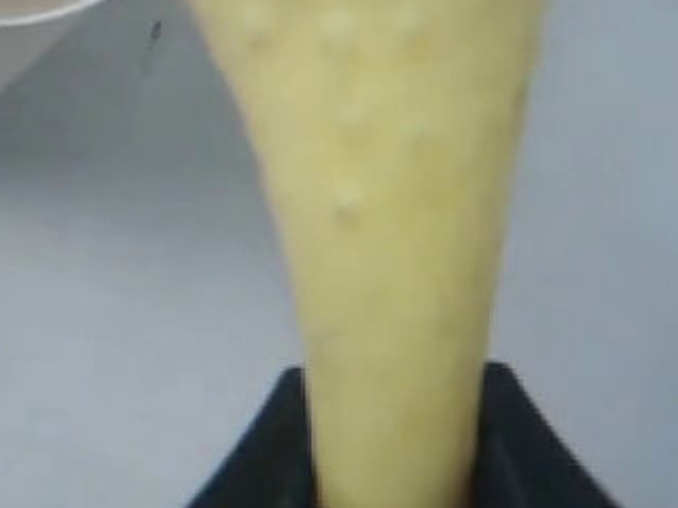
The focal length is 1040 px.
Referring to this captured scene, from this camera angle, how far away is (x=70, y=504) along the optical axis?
35.4cm

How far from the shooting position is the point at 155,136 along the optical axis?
39.1 cm

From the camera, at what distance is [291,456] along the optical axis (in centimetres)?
9.6

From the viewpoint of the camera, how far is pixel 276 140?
0.087m

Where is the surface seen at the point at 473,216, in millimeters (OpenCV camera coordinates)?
(11, -3, 88)

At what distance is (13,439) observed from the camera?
34.9 cm

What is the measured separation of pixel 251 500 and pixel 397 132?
0.108ft

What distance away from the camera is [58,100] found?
0.376m

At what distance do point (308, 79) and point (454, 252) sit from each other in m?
0.019

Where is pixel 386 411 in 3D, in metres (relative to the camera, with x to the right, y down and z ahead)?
(0.004, 0.014, 0.091)

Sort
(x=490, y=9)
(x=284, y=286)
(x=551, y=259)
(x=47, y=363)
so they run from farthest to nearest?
1. (x=551, y=259)
2. (x=284, y=286)
3. (x=47, y=363)
4. (x=490, y=9)

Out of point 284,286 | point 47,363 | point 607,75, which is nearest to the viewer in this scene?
point 47,363

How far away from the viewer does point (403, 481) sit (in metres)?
0.094

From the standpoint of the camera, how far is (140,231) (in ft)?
1.250

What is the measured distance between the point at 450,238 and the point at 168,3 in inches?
13.33

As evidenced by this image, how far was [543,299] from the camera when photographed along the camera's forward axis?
0.463 m

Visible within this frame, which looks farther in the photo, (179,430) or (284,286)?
(284,286)

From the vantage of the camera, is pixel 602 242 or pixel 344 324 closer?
pixel 344 324

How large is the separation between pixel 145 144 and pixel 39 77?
44 mm

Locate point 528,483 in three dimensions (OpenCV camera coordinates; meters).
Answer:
(0.016, 0.019, 0.089)

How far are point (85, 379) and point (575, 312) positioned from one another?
0.723 ft

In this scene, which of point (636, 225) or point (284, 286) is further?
point (636, 225)
